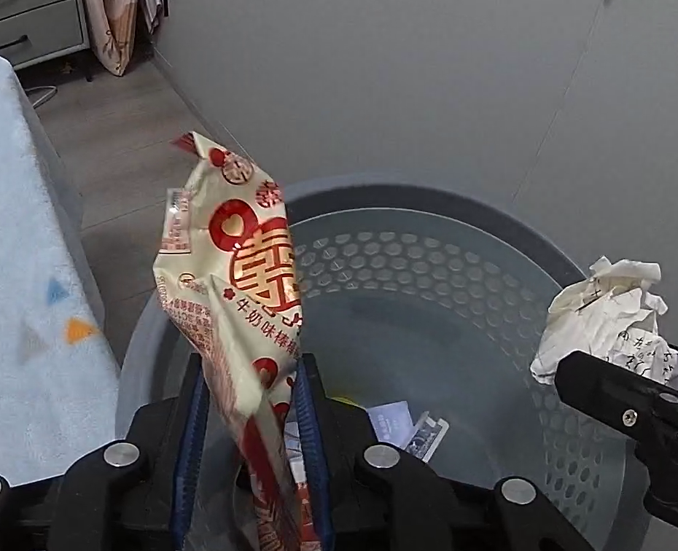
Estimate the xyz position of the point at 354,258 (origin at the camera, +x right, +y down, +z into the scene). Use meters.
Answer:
(0.010, -0.011, 0.286)

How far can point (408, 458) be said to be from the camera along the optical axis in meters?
0.08

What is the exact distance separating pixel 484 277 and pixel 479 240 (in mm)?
28

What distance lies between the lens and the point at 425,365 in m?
0.35

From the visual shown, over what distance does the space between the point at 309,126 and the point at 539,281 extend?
19.48 inches

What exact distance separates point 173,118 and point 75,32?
0.42 metres

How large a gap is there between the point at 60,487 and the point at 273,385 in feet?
0.19

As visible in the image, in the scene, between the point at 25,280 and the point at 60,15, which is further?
the point at 60,15

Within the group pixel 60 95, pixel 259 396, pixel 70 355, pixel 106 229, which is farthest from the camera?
pixel 60 95

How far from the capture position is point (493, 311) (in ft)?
0.96

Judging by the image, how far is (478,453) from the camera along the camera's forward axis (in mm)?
326

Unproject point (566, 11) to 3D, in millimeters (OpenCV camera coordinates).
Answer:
(192, -202, 277)

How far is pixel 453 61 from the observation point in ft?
1.31

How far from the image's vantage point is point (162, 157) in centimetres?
94.2

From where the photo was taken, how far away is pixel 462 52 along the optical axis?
385mm

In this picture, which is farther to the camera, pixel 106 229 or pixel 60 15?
pixel 60 15

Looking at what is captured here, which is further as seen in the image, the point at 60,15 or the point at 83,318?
the point at 60,15

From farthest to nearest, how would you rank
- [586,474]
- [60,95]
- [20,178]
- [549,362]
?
[60,95]
[20,178]
[586,474]
[549,362]

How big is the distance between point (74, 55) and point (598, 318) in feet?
4.75

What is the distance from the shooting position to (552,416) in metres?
0.26

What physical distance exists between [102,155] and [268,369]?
1019 millimetres

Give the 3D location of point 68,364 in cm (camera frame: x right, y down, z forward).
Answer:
(-12.4, 4.3, 17.7)

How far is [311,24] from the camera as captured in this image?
54.9 cm
